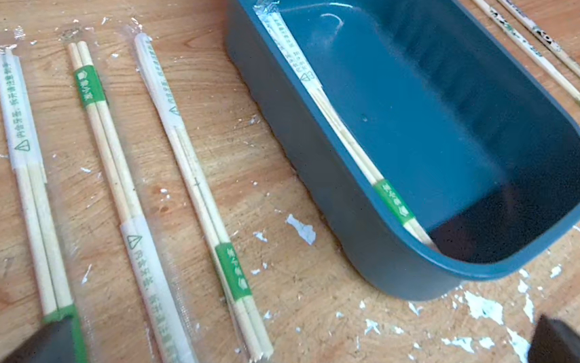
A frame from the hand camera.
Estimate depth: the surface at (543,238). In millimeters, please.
219 millimeters
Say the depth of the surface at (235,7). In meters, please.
0.262 meters
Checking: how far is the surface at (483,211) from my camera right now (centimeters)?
30.1 centimeters
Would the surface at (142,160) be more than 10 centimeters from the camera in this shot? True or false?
True
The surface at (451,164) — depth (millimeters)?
314 millimeters
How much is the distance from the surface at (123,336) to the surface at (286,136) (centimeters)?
12.5 centimeters
